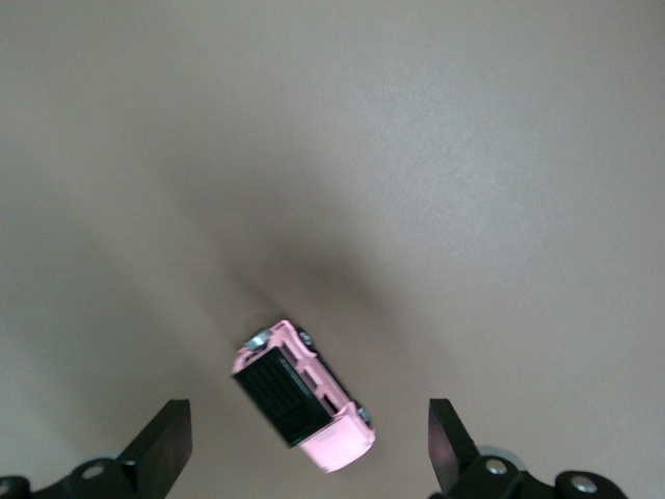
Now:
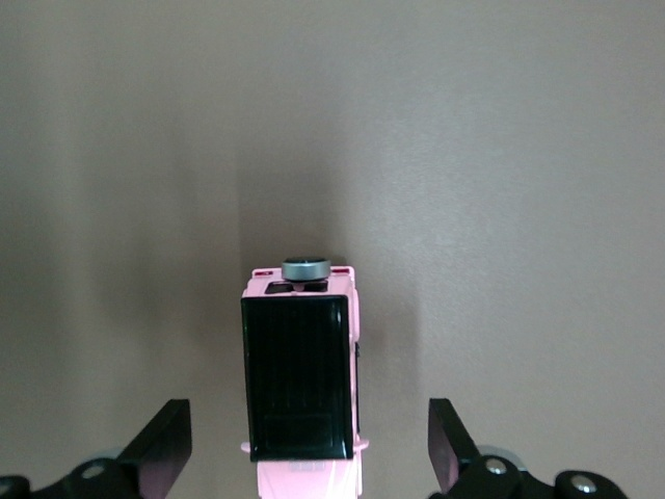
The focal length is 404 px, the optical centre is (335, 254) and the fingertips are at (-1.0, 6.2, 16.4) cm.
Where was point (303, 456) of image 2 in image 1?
[314, 430]
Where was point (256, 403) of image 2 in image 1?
[271, 420]
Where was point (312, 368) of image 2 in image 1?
[285, 389]
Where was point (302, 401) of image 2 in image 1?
[293, 406]
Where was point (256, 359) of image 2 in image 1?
[255, 400]
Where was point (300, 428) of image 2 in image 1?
[301, 418]
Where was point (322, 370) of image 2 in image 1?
[291, 387]
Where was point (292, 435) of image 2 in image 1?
[299, 423]
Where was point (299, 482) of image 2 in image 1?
[329, 444]
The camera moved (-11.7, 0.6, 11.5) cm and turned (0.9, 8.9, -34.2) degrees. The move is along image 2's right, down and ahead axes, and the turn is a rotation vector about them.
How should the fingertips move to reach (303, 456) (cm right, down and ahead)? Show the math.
Same point in image 1: (314, 430)
Lens distortion: small
Corrected for the turn = (314, 430) rotated by (-0.9, -8.9, 34.2) degrees = (151, 381)
Parallax in x = 151 - 303 = -152 px
Pixels from centre = 151 - 335 = -184 px
Depth = (focal length × move right - pixels from centre × move ahead) / parallax = (404 × (-11.7) - (-184) × 11.5) / (-152) = (-4726.8 - (-2116)) / (-152) = -2610.8 / (-152) = 17.2 cm
Right of the camera = (x - centre x) × depth / focal length = (303 - 335) × 17.2 / 404 = -1.4 cm
Down from the camera = (y - centre y) × depth / focal length = (456 - 254) × 17.2 / 404 = 8.6 cm
Offset = (right, down, depth) - fingertips = (-1.4, 8.6, 17.2) - (-1.0, 6.2, 16.4) = (-0.4, 2.4, 0.8) cm
Between the fingers? no
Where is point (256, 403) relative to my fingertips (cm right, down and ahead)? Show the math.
Same point in image 1: (271, 420)
Lens distortion: small
Corrected for the turn = (271, 420) rotated by (-0.9, -8.9, 34.2) degrees = (117, 349)
Parallax in x = 117 - 256 = -139 px
Pixels from centre = 117 - 335 = -218 px
Depth = (focal length × move right - pixels from centre × move ahead) / parallax = (404 × (-11.7) - (-218) × 11.5) / (-139) = (-4726.8 - (-2507)) / (-139) = -2219.8 / (-139) = 16.0 cm
Right of the camera = (x - centre x) × depth / focal length = (256 - 335) × 16.0 / 404 = -3.1 cm
Down from the camera = (y - centre y) × depth / focal length = (403 - 254) × 16.0 / 404 = 5.9 cm
Offset = (right, down, depth) - fingertips = (-3.1, 5.9, 16.0) - (-1.0, 6.2, 16.4) = (-2.1, -0.3, -0.4) cm
Between the fingers? maybe
